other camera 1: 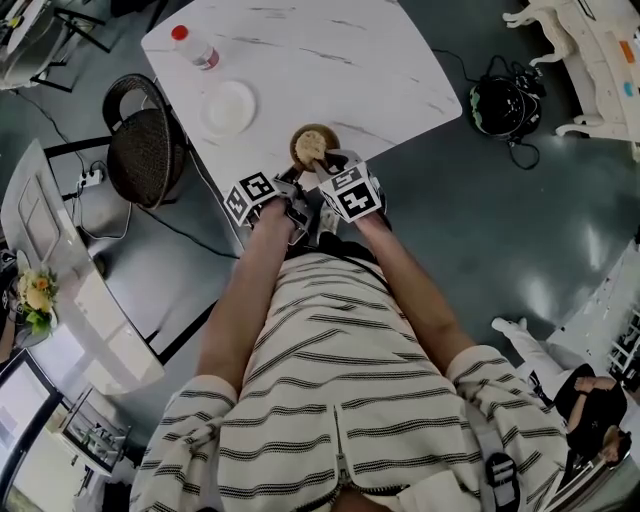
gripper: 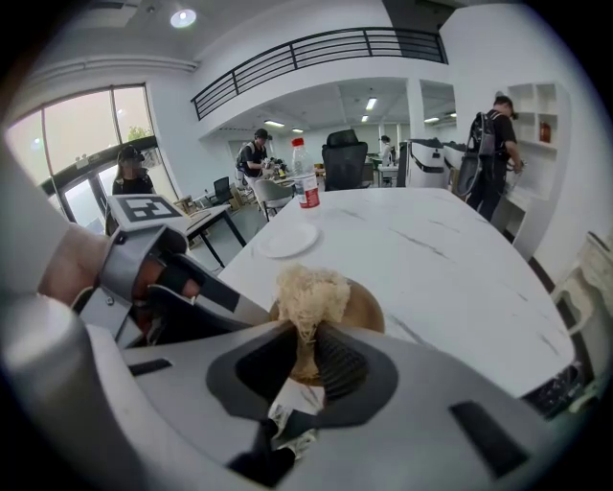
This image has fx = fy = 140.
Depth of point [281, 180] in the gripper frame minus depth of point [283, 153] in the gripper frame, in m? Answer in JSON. {"result_m": -2.99}
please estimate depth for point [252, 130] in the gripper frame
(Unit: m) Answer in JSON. {"result_m": 4.28}
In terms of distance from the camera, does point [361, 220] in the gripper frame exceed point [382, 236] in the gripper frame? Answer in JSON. {"result": true}
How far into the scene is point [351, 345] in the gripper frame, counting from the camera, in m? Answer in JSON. {"result_m": 0.07}
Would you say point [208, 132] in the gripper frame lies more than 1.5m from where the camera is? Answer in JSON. {"result": true}
